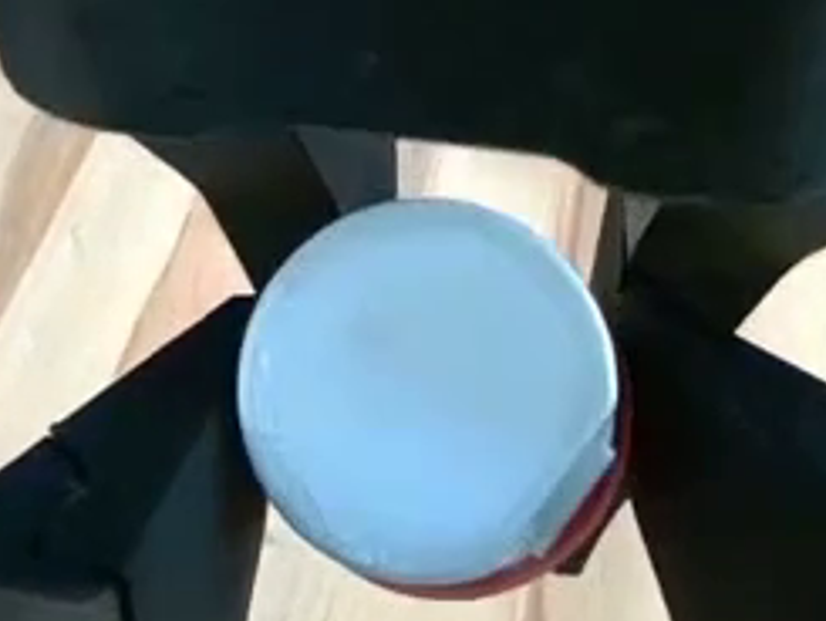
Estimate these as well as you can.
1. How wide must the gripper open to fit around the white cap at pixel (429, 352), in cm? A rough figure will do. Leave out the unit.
3
